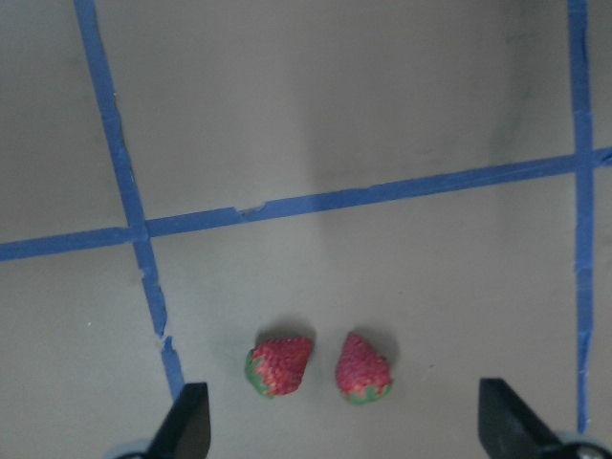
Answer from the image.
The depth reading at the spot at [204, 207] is 24 centimetres.
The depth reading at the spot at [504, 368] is 27 centimetres.
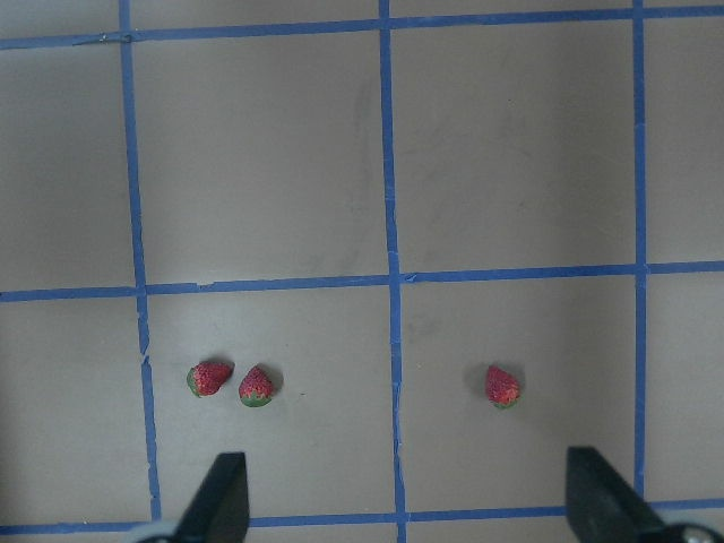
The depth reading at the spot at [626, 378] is 51 centimetres.
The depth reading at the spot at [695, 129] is 49 centimetres.
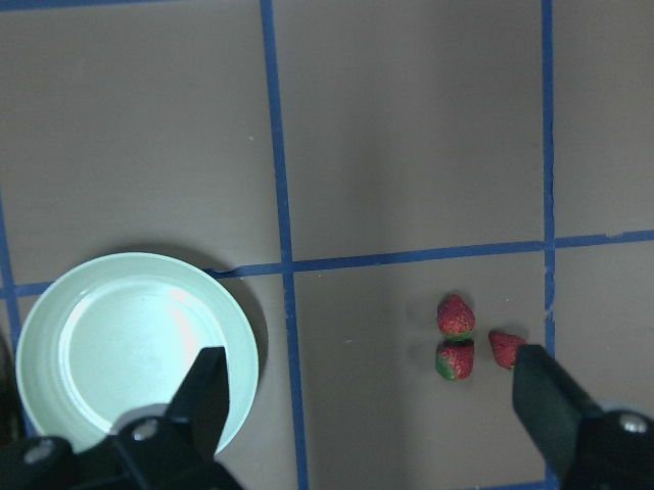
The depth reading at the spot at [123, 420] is 42 centimetres.
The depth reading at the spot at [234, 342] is 41 centimetres.
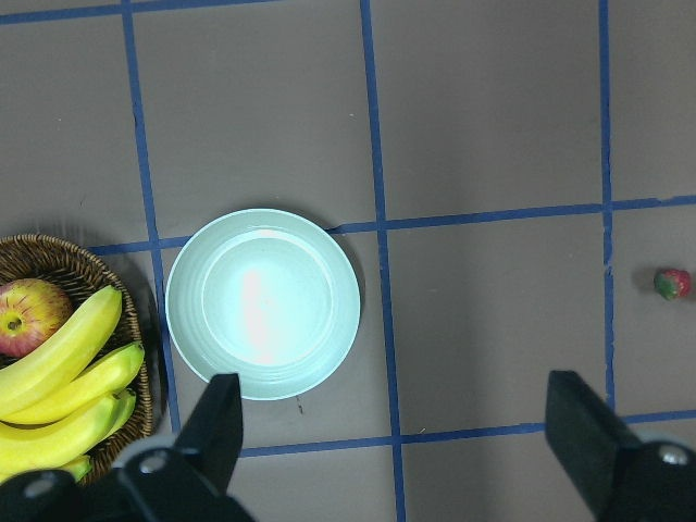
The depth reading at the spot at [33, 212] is 52 centimetres.
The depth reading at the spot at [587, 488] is 12 centimetres.
